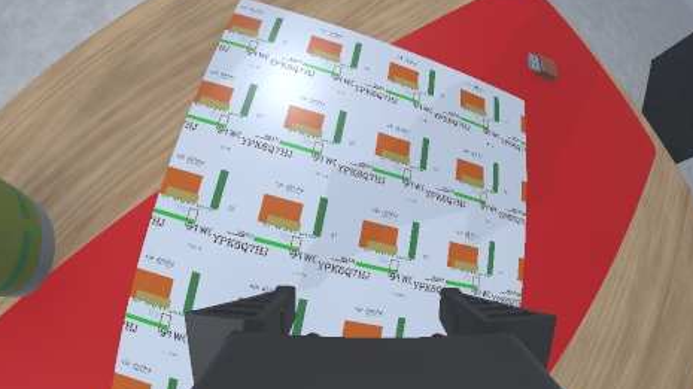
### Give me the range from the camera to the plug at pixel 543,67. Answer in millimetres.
Approximately 263 millimetres.

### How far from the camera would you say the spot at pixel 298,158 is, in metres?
Somewhere near 0.196 metres.

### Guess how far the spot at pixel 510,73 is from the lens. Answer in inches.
Roughly 10.3 inches.

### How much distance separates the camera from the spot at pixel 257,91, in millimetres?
Roughly 199 millimetres from the viewpoint.

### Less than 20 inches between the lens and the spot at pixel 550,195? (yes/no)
Yes

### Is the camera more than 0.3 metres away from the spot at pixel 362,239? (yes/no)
No

